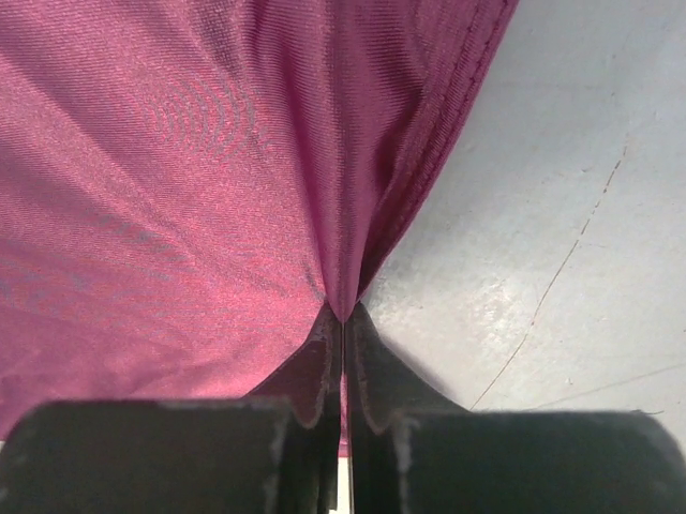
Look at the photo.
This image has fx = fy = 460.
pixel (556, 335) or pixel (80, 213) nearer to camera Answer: pixel (80, 213)
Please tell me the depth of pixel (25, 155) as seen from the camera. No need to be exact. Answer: 12 cm
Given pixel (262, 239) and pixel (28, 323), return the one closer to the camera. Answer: pixel (262, 239)
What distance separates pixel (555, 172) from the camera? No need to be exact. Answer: 11 cm
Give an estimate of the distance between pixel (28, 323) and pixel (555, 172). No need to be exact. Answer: 18 cm
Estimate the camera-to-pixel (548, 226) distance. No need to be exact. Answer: 12 cm
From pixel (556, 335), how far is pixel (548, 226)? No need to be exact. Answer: 5 cm
